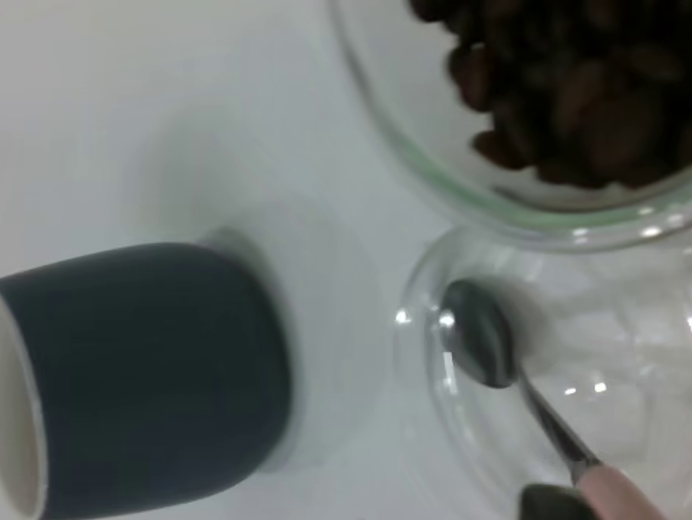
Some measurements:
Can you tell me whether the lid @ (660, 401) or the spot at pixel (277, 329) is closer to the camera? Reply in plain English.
Pretty sure it's the lid @ (660, 401).

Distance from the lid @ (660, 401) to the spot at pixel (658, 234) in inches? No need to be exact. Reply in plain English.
~4 inches

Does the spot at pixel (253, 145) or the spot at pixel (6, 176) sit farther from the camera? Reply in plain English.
That would be the spot at pixel (6, 176).

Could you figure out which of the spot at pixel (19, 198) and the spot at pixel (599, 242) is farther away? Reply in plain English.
That would be the spot at pixel (19, 198).

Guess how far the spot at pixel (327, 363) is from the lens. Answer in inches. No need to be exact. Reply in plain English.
The depth is 11 inches.

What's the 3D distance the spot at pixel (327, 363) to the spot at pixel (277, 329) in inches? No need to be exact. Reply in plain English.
Roughly 1 inch in a straight line.

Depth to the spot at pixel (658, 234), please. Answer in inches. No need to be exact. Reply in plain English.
Somewhere near 4 inches.

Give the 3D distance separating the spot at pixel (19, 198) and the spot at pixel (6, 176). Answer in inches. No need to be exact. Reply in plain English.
Looks like 1 inch.

